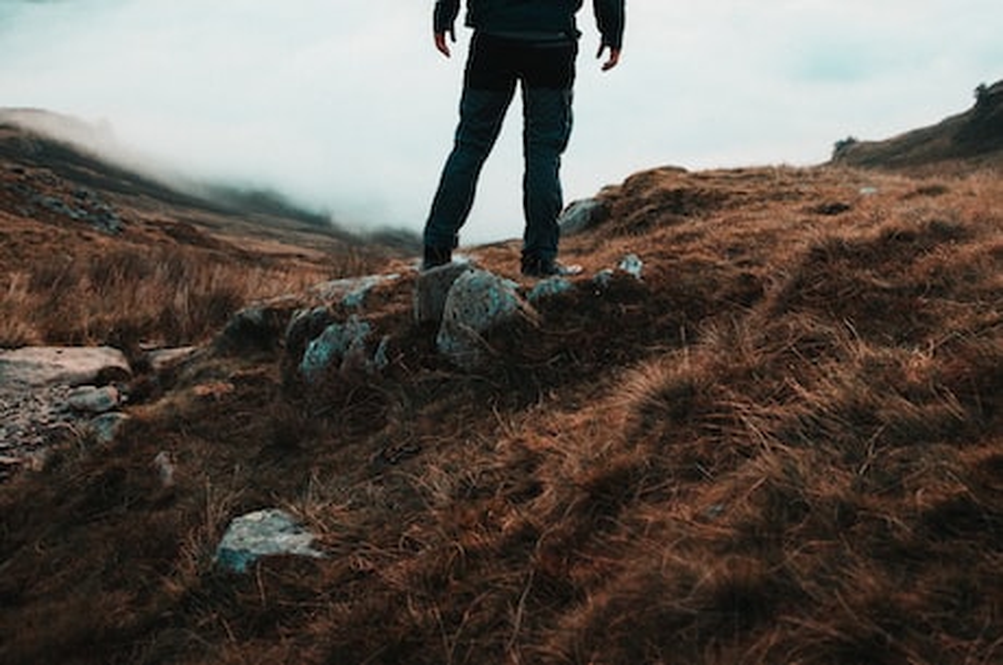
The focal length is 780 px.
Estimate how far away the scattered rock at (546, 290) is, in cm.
518.8
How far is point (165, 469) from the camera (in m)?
4.824
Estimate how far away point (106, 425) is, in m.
5.684
